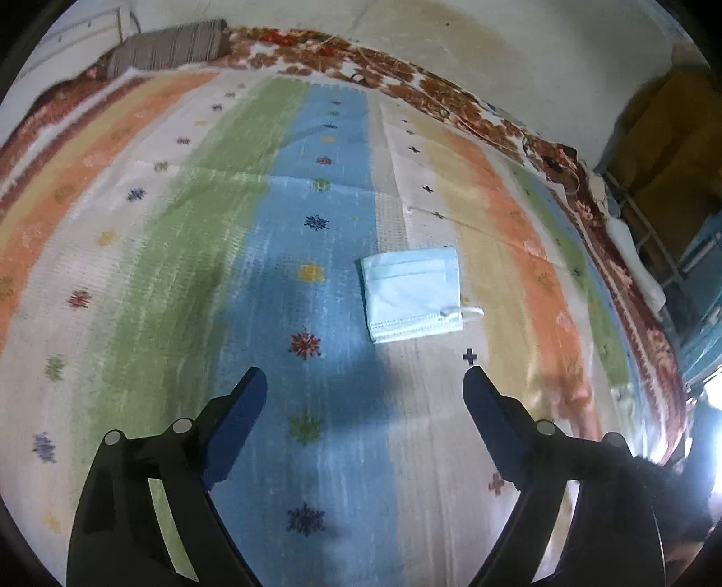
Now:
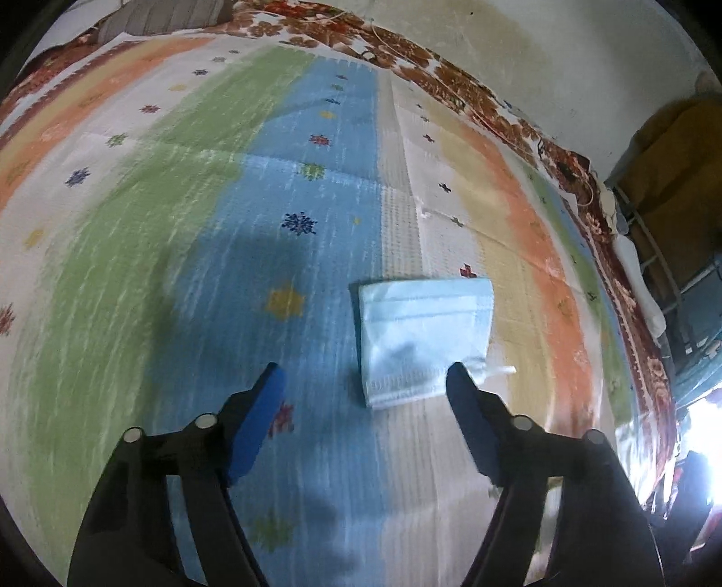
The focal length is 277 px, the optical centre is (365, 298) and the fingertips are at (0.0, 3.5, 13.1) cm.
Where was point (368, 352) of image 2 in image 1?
[370, 301]
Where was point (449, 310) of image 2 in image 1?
[425, 270]
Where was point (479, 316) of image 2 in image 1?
[448, 274]
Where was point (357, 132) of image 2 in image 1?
[352, 150]
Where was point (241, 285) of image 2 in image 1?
[280, 263]
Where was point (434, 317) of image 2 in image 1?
[415, 275]
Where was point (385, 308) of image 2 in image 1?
[379, 270]
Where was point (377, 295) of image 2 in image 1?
[373, 263]
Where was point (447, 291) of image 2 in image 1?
[423, 257]
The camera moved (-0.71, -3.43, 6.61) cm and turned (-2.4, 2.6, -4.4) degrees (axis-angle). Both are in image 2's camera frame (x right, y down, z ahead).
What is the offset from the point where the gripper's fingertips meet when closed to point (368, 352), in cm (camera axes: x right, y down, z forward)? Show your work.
Same point in image 1: (370, 301)
Lens distortion: small
Without the rotation = (370, 301) rotated by (2.4, -2.6, 4.4) degrees = (358, 289)
Disparity in y = 289 - 352 = -63 px
Pixels from centre = 289 - 298 = -9 px
Depth = (focal length * move down - pixels from centre * move ahead) / disparity = (277 * (-3.43) - (-9) * 6.61) / (-63) = (-950.11 - (-59.49)) / (-63) = -890.62 / (-63) = 14.1 cm
Right of the camera = (x - centre x) * depth / focal length = (368 - 365) * 14.1 / 277 = 0.2 cm
Down from the camera = (y - centre y) * depth / focal length = (352 - 298) * 14.1 / 277 = 2.7 cm
Offset = (right, down, depth) - fingertips = (0.2, 2.7, 14.1) - (0.0, 3.5, 13.1) = (0.2, -0.8, 1.0) cm
Between the fingers? maybe
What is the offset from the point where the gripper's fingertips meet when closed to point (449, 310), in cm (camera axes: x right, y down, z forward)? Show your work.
Same point in image 1: (425, 270)
Lens distortion: small
Without the rotation = (425, 270) rotated by (2.4, -2.6, 4.4) degrees = (415, 263)
Disparity in y = 263 - 310 = -47 px
Pixels from centre = 263 - 298 = -35 px
Depth = (focal length * move down - pixels from centre * move ahead) / disparity = (277 * (-3.43) - (-35) * 6.61) / (-47) = (-950.11 - (-231.35)) / (-47) = -718.76 / (-47) = 15.3 cm
Right of the camera: about 4.8 cm
Down from the camera: about 0.7 cm
Offset = (right, down, depth) - fingertips = (4.8, 0.7, 15.3) - (0.0, 3.5, 13.1) = (4.8, -2.8, 2.2) cm
Between the fingers? no
